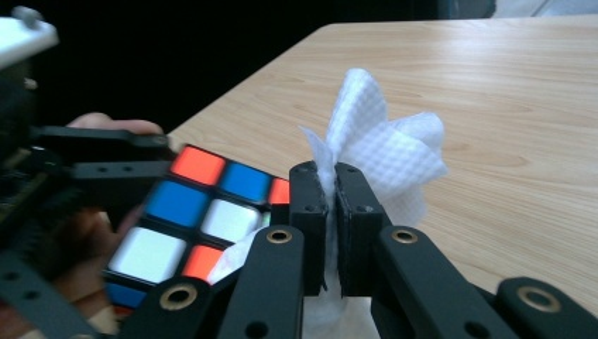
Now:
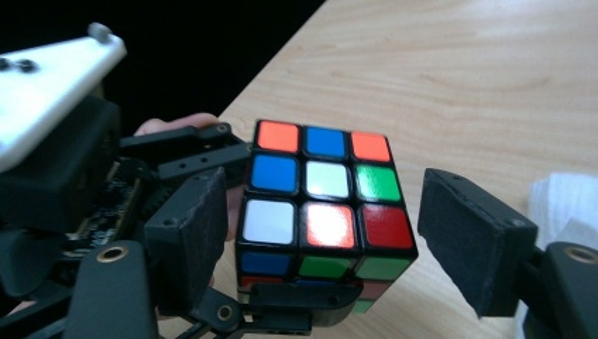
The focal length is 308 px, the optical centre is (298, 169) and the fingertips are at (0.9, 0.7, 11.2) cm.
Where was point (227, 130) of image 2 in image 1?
[165, 143]
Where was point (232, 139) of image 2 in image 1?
[167, 153]
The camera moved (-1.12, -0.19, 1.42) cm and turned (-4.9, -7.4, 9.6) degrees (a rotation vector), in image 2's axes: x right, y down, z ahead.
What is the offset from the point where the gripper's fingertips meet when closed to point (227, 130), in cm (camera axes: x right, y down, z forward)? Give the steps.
In image 1: (165, 143)
Lens distortion: small, but the parallax is too slight for a reliable depth
Depth by eye ≈ 16.0 cm
Right of the camera = (x − centre x) × depth / focal length = (227 − 298) × 16.0 / 308 = -3.7 cm
Down from the camera = (y − centre y) × depth / focal length = (130 − 169) × 16.0 / 308 = -2.0 cm
From the fingertips = (right, down, depth) − fingertips = (-3.7, -2.0, 16.0) − (0.9, 0.7, 11.2) = (-4.6, -2.7, 4.8) cm
Between the fingers? no
